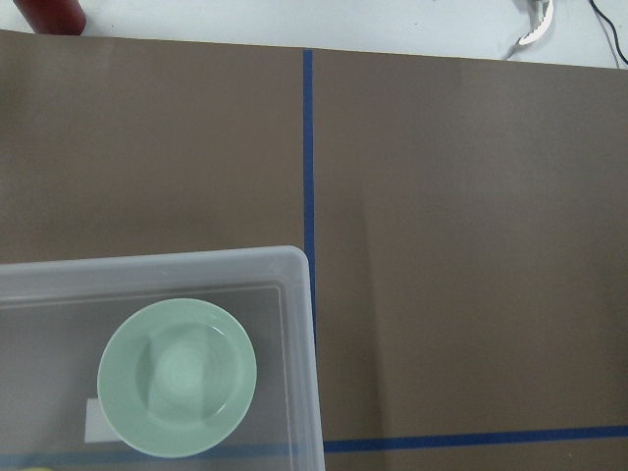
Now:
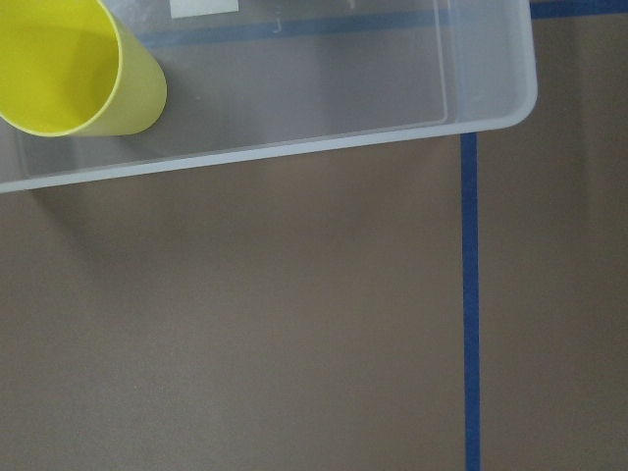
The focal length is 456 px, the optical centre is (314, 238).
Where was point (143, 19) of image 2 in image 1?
[59, 441]
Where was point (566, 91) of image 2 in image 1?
out of view
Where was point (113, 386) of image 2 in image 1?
out of view
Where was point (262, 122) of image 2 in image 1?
out of view
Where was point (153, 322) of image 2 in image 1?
out of view
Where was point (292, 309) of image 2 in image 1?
out of view
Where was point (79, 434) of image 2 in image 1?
out of view
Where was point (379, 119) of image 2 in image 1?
out of view
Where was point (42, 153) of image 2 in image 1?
out of view
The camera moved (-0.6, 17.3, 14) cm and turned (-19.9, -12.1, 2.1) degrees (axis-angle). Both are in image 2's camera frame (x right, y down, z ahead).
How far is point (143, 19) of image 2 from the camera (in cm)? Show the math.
Same point in image 1: (59, 441)
Lens distortion: small
With the camera's turn undone = (59, 441) rotated by (19.9, 12.1, -2.1) degrees = (193, 267)
Shift in y = 267 − 19 = 248 px
Pixels from centre = 267 − 238 = 29 px
Depth = (focal length × move down − pixels from centre × move ahead) / shift = (456 × 17.3 − 29 × 14) / 248 = (7888.8 − 406) / 248 = 7482.8 / 248 = 30.2 cm
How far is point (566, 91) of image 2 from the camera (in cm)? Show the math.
Same point in image 1: out of view, so can't triangulate
Depth ≈ 28.1 cm
